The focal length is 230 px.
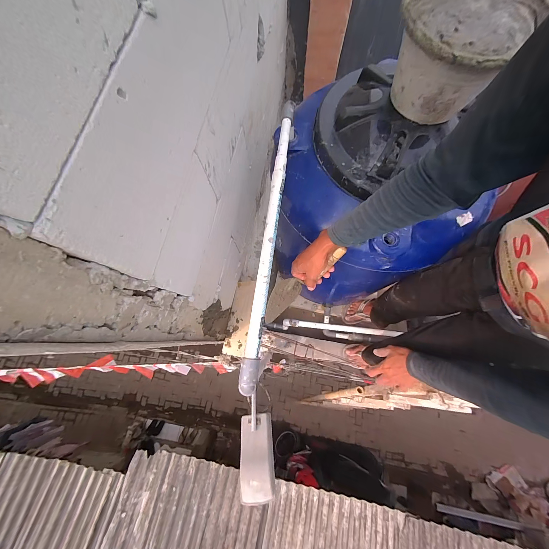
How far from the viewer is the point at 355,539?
59.60 inches

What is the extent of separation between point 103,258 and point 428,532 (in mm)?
2396

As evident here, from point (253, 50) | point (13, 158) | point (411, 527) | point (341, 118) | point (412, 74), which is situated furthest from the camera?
point (411, 527)

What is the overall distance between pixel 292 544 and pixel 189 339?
183.8 centimetres

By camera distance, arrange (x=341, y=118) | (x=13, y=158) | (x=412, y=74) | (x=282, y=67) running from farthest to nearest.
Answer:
(x=282, y=67) → (x=341, y=118) → (x=412, y=74) → (x=13, y=158)

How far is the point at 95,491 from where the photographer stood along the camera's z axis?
1.592 metres

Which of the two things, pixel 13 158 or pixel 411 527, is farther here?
pixel 411 527

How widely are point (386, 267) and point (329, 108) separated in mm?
434

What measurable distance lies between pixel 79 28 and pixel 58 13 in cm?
1.8

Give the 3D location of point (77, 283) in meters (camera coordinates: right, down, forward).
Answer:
(-0.247, 0.011, 0.290)

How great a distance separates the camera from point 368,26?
1.079m

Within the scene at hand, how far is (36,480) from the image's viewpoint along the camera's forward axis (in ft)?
5.571

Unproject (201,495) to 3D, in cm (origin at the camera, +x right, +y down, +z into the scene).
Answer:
(-50.8, 153.8, 161.3)

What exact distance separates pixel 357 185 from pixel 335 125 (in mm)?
168

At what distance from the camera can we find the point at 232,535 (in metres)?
1.544

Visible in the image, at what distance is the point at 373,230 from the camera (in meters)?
0.432

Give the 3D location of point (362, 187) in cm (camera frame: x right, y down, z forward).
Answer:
(20.6, -20.3, 54.1)

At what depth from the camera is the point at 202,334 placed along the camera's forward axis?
2.528 feet

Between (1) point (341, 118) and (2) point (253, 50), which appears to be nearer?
(1) point (341, 118)

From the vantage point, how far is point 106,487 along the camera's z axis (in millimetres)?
1631

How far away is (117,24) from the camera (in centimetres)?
26.4

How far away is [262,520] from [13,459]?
185.4cm

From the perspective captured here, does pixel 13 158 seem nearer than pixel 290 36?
Yes
